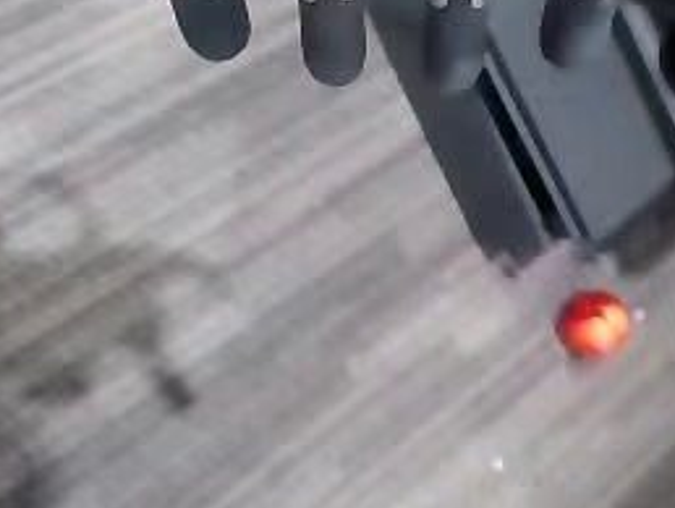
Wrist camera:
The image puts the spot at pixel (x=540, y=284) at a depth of 0.738 m.
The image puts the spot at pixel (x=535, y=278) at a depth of 0.736 m.
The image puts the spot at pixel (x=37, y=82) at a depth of 0.619 m.
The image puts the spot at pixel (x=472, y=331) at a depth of 0.717 m.
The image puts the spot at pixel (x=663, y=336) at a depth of 0.785 m.
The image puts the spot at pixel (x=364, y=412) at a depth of 0.684 m.
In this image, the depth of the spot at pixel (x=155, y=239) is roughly 0.637 m.
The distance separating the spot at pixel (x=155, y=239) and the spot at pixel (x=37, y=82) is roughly 0.142 m.
